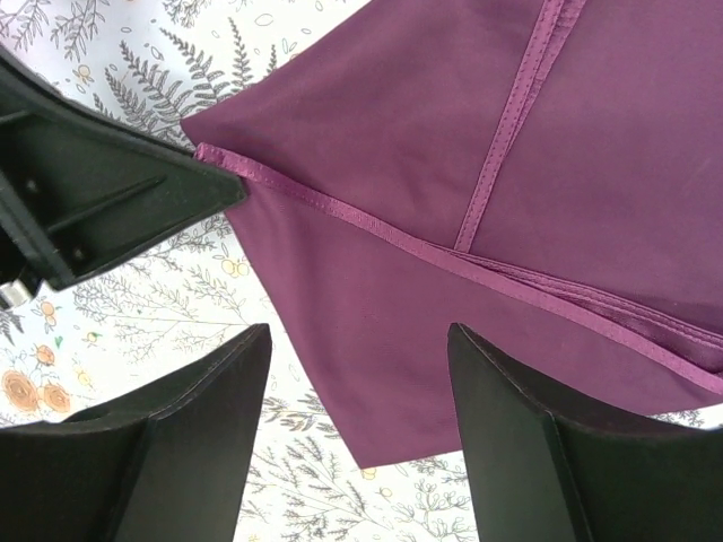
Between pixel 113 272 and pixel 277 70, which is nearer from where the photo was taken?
pixel 277 70

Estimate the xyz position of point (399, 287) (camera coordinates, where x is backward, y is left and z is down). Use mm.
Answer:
(-239, -20, 6)

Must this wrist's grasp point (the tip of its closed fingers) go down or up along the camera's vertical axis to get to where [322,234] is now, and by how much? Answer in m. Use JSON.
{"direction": "up", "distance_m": 0.042}

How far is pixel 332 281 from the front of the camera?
253mm

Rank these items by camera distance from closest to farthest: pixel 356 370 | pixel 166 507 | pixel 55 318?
pixel 166 507
pixel 356 370
pixel 55 318

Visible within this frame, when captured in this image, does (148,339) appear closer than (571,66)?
No

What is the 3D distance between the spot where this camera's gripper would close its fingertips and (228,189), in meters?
0.10

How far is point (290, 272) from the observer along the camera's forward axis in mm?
255

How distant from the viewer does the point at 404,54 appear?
203mm

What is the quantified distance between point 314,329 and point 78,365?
21.0 centimetres

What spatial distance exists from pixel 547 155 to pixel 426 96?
62mm

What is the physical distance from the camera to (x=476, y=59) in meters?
0.20

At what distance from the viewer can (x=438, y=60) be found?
20.1cm

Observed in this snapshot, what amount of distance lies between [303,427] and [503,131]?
21.7 centimetres

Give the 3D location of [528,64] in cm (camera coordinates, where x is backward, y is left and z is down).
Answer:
(-19.2, -7.3, -9.2)

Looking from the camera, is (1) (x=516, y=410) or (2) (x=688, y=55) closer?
(1) (x=516, y=410)

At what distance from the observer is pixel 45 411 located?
1.221 feet

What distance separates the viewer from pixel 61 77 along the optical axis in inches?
10.57

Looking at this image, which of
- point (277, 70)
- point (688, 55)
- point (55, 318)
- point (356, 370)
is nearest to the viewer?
point (688, 55)

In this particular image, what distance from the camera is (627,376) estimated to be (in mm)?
216

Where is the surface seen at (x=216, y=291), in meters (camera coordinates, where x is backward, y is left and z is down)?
(-0.283, 0.093, 0.010)

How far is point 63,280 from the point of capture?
0.553 ft

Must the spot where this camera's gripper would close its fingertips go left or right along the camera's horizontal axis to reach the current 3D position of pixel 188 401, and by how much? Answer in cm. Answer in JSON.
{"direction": "left", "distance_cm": 3.1}

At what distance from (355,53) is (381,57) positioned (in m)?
0.01

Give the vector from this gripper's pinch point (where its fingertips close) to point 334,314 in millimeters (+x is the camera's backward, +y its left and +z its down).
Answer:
(-111, 14, 3)

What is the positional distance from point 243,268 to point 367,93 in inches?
4.99

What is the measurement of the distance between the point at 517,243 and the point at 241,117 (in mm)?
152
